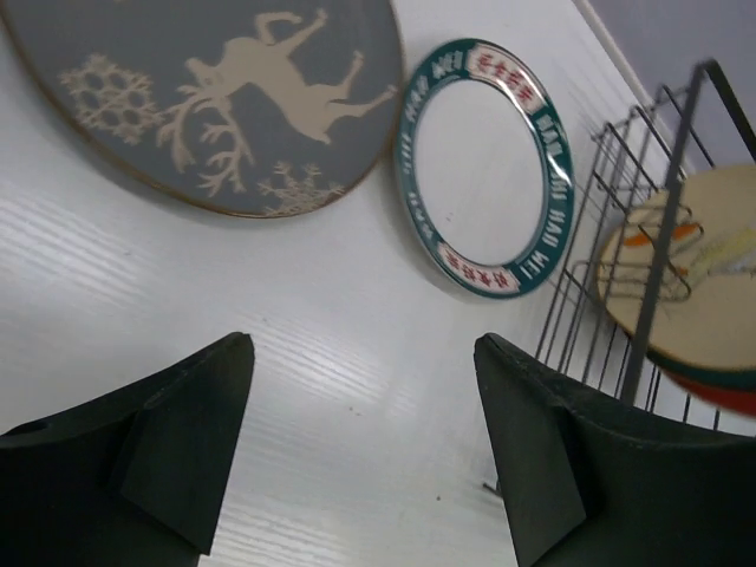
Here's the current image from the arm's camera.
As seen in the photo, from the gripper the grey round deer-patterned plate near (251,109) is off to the left.
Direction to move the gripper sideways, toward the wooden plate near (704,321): right.
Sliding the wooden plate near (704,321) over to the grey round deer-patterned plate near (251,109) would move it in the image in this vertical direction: up.
